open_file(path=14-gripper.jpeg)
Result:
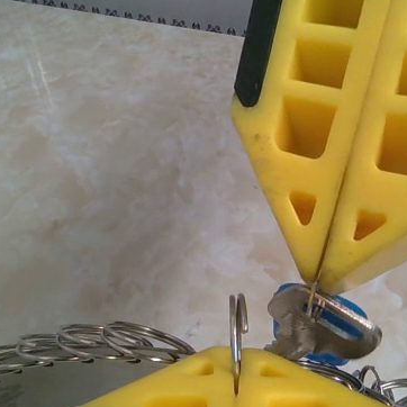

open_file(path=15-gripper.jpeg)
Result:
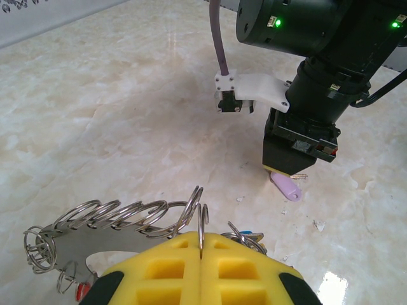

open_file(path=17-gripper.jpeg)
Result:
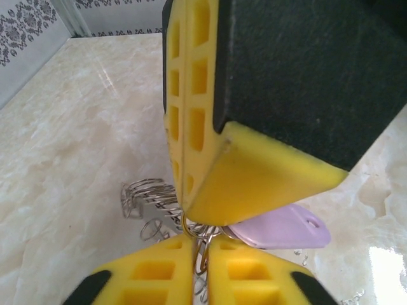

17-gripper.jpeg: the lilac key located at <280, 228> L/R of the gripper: right
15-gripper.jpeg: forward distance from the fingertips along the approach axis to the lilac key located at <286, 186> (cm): 20.2
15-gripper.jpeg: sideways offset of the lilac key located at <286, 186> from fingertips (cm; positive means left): -11.0
